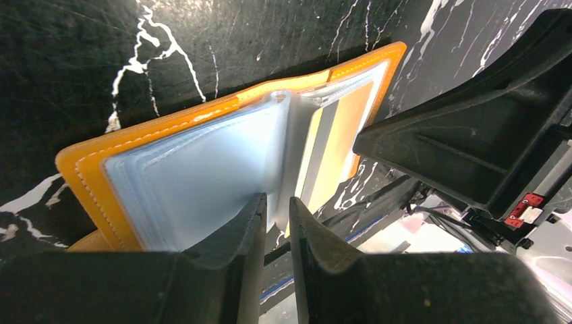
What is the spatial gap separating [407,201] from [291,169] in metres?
0.374

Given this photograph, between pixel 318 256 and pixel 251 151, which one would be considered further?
pixel 251 151

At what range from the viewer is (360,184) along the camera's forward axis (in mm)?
263

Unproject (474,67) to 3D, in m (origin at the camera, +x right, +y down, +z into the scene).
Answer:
(0.172, -0.086, 0.256)

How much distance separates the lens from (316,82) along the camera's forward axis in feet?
0.406

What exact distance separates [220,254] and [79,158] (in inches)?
1.91

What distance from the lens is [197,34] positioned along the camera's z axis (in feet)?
0.277

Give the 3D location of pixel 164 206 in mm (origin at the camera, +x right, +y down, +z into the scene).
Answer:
(-43, 15, 107)

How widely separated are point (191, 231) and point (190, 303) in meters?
0.087

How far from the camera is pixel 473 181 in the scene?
0.538 ft

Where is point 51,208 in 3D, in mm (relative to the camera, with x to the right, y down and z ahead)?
(-72, 14, 91)

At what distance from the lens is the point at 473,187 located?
16.4 centimetres

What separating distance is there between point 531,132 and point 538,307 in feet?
0.493

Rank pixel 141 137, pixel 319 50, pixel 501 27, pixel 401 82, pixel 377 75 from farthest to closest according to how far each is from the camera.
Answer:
pixel 501 27 > pixel 401 82 > pixel 377 75 > pixel 319 50 > pixel 141 137

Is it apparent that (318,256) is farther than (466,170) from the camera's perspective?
No

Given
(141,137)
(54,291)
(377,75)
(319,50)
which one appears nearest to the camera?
(54,291)

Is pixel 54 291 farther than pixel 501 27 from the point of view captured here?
No

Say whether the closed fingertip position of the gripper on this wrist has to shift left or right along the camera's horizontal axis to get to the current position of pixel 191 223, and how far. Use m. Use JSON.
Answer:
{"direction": "left", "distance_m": 0.035}

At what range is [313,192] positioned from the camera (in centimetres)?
17.3

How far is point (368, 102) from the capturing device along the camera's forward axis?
0.534 ft

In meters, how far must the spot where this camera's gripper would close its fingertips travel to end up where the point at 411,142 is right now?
0.088

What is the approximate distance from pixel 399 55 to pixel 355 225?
0.246 m

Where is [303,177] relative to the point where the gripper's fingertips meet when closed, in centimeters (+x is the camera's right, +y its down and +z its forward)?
(1.4, -1.1, 0.3)

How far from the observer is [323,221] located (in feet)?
0.874

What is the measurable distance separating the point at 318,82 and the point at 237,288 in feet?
0.299

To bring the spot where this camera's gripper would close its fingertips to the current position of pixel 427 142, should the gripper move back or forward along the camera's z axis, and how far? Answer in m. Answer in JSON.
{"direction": "forward", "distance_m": 0.019}

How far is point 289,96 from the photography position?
0.119 metres
